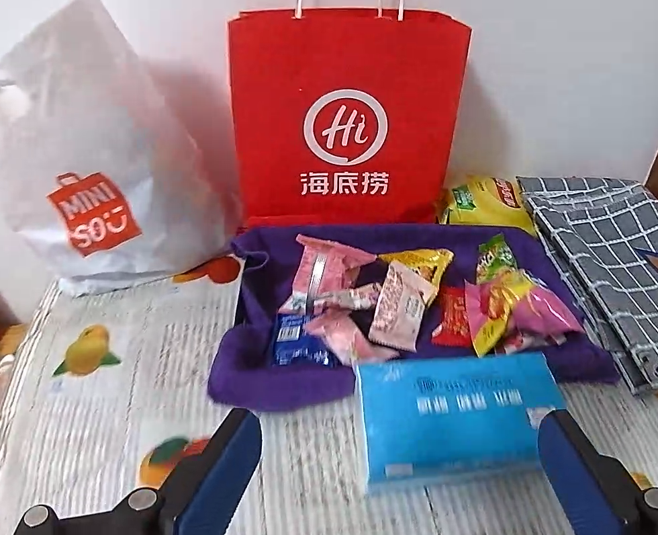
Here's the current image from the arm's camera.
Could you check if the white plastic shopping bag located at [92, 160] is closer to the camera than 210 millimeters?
No
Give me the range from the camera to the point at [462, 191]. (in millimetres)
Estimated at 511 millimeters.
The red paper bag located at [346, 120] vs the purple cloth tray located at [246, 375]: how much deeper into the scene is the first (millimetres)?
85 millimeters farther.
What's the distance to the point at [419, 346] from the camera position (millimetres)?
That's 380 millimeters.
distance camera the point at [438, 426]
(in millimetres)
Its depth is about 252 millimeters.
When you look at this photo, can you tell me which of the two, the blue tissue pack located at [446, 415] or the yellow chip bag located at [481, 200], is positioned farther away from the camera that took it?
The yellow chip bag is further.
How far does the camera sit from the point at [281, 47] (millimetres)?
Roughly 344 millimeters from the viewpoint.
